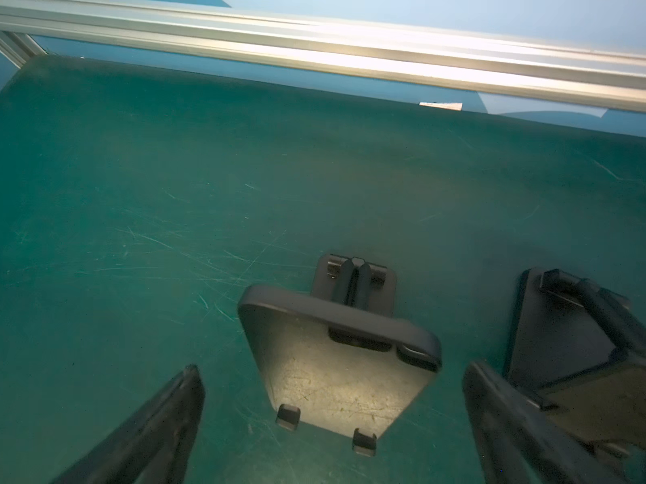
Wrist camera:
Is the back rail near (357,55) in excess of 0.1 m from the lens? Reply YES or NO.
YES
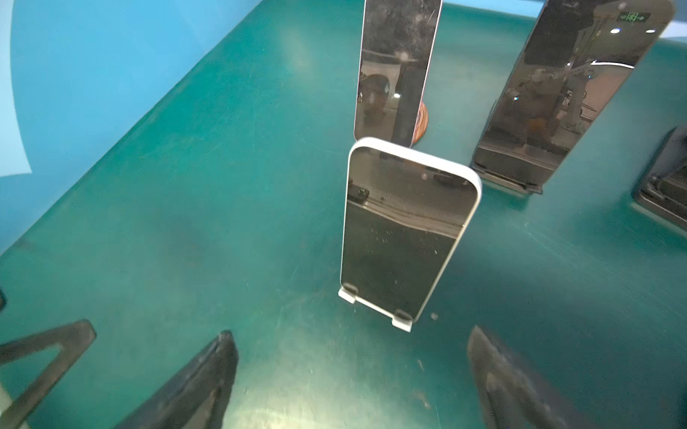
Is the white-framed phone near (407,233) in excess of 0.09 m from the lens? Reply YES or NO.
YES
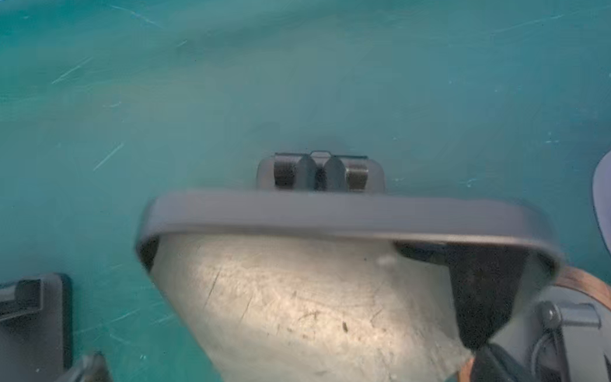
Is the surface at (143,74) in excess of 0.2 m from the lens? Reply YES or NO.
YES
